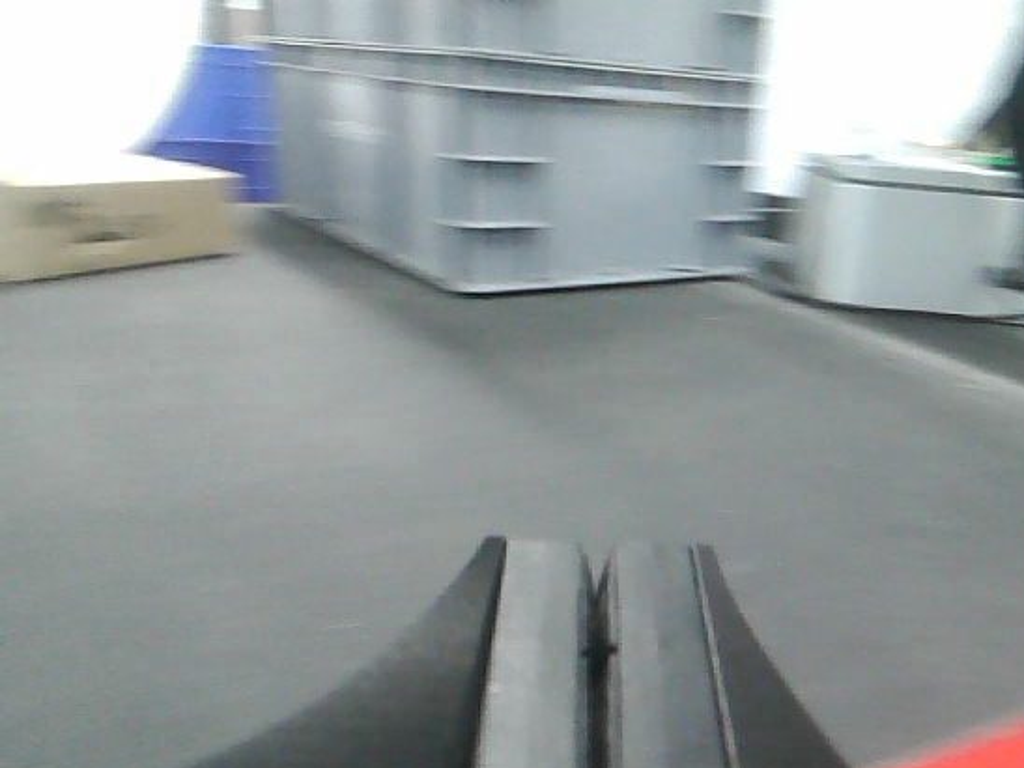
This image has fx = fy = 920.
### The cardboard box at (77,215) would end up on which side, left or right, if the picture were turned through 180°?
Right

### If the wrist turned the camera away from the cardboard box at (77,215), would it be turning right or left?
Right

